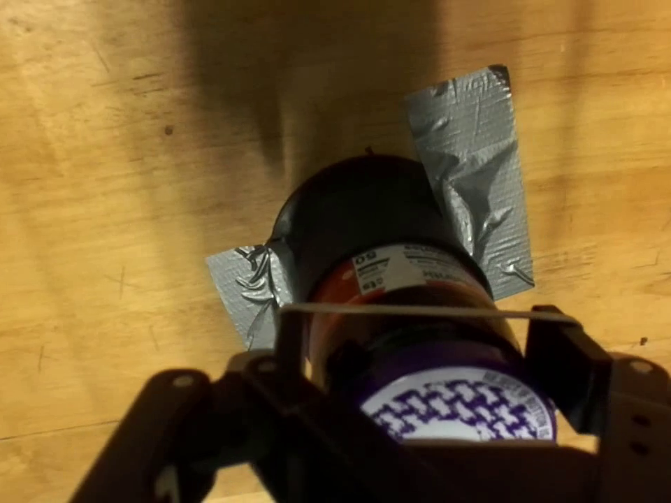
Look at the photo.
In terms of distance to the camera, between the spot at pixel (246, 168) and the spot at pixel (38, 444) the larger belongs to the spot at pixel (38, 444).
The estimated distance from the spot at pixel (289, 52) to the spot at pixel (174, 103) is two inches.
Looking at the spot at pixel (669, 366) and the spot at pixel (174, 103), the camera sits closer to the spot at pixel (174, 103).
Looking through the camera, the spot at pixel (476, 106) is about ten inches away.
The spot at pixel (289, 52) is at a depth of nine inches.
